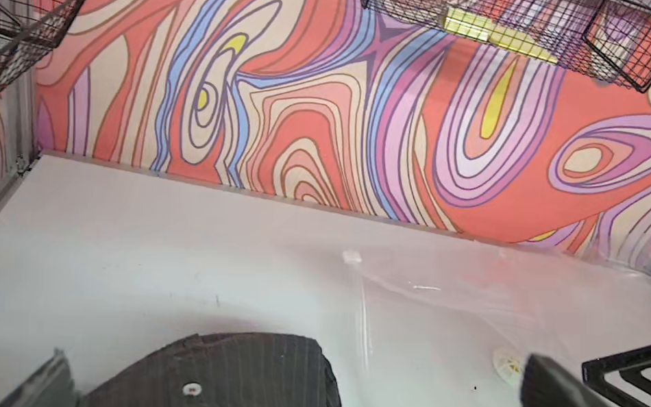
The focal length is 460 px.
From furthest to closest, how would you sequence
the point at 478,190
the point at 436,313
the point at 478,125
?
the point at 478,190 > the point at 478,125 > the point at 436,313

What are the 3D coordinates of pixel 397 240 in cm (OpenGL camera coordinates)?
(12.1, -5.3, -82.1)

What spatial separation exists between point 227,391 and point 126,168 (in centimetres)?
54.6

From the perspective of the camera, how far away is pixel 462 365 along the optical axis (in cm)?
66.5

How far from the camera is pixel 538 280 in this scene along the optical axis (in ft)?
2.81

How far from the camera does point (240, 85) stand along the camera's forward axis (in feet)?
2.32

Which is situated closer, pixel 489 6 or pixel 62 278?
pixel 62 278

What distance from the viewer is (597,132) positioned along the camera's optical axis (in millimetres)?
811

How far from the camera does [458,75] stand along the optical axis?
73.0 centimetres

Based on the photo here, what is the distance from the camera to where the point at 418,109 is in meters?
0.76

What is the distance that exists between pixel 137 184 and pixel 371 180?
39.9 cm

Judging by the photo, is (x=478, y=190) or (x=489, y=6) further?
(x=478, y=190)

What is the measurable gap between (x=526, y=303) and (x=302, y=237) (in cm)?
37.8

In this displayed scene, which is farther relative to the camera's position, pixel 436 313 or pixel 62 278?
pixel 436 313

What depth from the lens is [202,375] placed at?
32.7 cm

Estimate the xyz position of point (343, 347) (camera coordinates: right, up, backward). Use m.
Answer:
(0.021, -0.166, -0.626)

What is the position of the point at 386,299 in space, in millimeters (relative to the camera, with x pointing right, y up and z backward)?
(87, -125, -711)

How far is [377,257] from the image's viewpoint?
0.77 meters

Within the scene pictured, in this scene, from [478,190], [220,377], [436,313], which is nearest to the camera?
[220,377]

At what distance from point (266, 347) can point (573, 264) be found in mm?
735

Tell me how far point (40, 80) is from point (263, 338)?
54.8cm

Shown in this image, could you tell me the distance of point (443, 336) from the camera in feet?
2.27

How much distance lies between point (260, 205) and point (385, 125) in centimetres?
24.7
